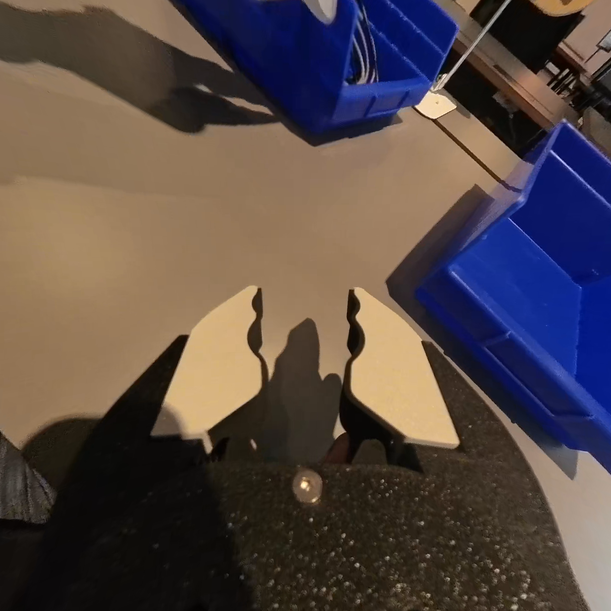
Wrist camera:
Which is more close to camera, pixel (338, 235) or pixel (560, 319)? Pixel (338, 235).
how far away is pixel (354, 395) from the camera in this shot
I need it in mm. Approx. 70 mm.
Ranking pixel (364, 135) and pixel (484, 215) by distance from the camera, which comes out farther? Pixel (364, 135).
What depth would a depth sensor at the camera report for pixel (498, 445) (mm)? Approx. 59 mm.
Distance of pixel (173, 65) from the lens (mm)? Approx. 240 mm.
